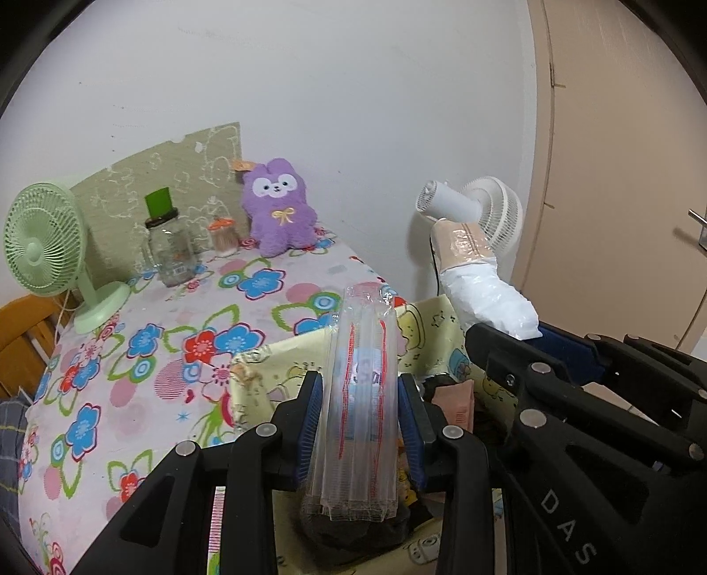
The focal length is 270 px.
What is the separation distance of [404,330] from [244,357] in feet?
0.388

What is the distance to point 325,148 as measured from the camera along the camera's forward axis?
22.30 inches

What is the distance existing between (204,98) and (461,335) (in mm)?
642

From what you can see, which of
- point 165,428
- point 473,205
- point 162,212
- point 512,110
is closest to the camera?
point 165,428

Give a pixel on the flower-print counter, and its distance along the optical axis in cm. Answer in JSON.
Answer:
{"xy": [177, 319], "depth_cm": 36.3}

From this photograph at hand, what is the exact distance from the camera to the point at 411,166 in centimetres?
68.5

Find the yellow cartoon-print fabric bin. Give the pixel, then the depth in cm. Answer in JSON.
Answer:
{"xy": [274, 367], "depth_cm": 18.1}

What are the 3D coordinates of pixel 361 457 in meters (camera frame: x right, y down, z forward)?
(0.002, 0.053, 0.088)

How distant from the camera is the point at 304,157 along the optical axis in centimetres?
55.9

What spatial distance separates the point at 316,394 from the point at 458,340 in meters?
0.167

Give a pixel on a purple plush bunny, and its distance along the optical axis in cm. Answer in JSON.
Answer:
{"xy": [279, 208], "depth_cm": 48.1}

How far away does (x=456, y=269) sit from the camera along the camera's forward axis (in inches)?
5.22

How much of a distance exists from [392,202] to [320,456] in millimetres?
739

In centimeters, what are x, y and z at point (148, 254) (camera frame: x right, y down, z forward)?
(-49.4, -13.0, 49.8)

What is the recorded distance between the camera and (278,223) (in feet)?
1.582

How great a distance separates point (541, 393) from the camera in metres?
0.061

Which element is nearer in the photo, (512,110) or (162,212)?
(162,212)

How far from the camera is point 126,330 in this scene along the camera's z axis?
1.136 ft

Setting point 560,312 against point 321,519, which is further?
point 560,312

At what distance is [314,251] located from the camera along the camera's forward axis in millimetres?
511
